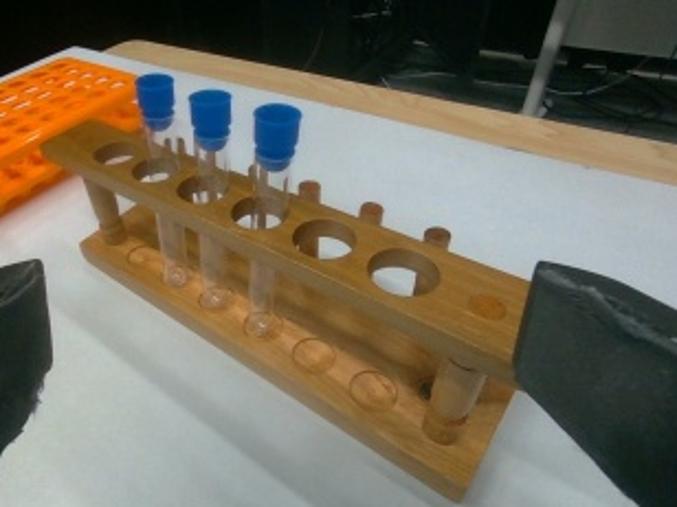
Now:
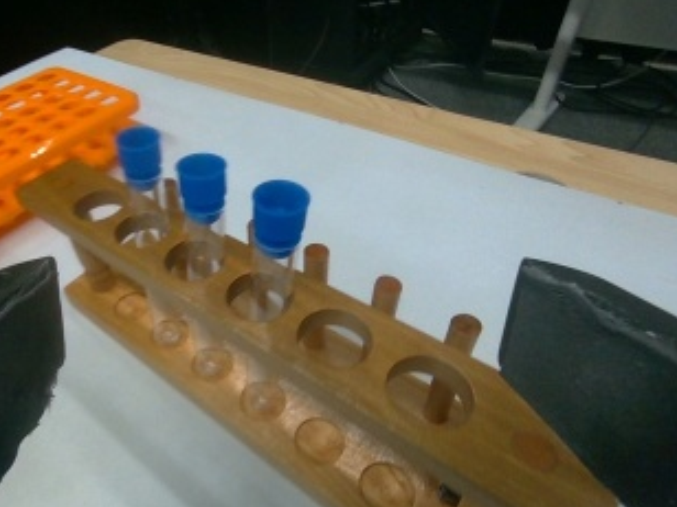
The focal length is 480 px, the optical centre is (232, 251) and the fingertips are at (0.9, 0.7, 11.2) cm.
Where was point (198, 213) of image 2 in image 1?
[208, 139]
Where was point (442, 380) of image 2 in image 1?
[417, 272]
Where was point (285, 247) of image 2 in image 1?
[280, 159]
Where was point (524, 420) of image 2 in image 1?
[479, 287]
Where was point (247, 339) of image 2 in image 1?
[248, 241]
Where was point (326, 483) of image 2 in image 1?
[320, 388]
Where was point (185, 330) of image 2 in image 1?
[192, 274]
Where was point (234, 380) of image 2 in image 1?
[237, 310]
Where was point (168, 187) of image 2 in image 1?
[178, 142]
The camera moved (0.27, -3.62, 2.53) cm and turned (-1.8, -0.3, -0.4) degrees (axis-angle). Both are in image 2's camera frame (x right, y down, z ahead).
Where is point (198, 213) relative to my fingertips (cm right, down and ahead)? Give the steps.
Same point in image 1: (208, 139)
Lens distortion: small
With the camera's turn undone = (208, 139) rotated by (1.8, 0.3, 0.4) degrees = (211, 123)
Disparity in y = 123 - 213 = -90 px
Pixels from centre = 123 - 251 = -128 px
Depth = (focal length × move down - pixels from centre × move ahead) / disparity = (480 × (-3.62) - (-128) × 2.53) / (-90) = (-1737.6 - (-323.84)) / (-90) = -1413.76 / (-90) = 15.7 cm
Right of the camera = (x - centre x) × depth / focal length = (198 - 232) × 15.7 / 480 = -1.1 cm
Down from the camera = (y - centre y) × depth / focal length = (213 - 251) × 15.7 / 480 = -1.2 cm
From the fingertips = (right, down, depth) - fingertips = (-1.1, -1.2, 15.7) - (0.9, 0.7, 11.2) = (-2.0, -1.9, 4.5) cm
Is that point where the fingertips would close? no
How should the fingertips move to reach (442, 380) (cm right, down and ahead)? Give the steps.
Same point in image 1: (417, 272)
Lens distortion: small
With the camera's turn undone = (417, 272) rotated by (1.8, 0.3, 0.4) degrees = (420, 258)
Disparity in y = 258 - 380 = -122 px
Pixels from centre = 258 - 251 = 7 px
Depth = (focal length × move down - pixels from centre × move ahead) / disparity = (480 × (-3.62) - 7 × 2.53) / (-122) = (-1737.6 - 17.71) / (-122) = -1755.31 / (-122) = 14.4 cm
Right of the camera = (x - centre x) × depth / focal length = (442 - 232) × 14.4 / 480 = 6.3 cm
Down from the camera = (y - centre y) × depth / focal length = (380 - 251) × 14.4 / 480 = 3.9 cm
From the fingertips = (right, down, depth) - fingertips = (6.3, 3.9, 14.4) - (0.9, 0.7, 11.2) = (5.4, 3.2, 3.2) cm
Is that point where the fingertips would close? no
